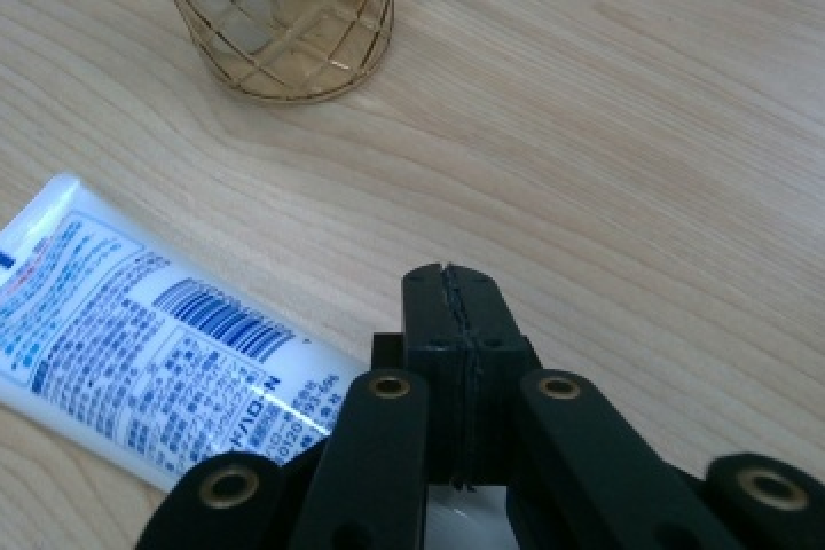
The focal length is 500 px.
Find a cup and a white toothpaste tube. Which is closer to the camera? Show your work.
Cup: at (294, 51), depth ≈ 15.4 cm
White toothpaste tube: at (81, 326), depth ≈ 11.9 cm
Comparison: 11.9 < 15.4
Answer: white toothpaste tube
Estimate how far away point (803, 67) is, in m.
0.185
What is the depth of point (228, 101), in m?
0.171
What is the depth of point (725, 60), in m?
0.185
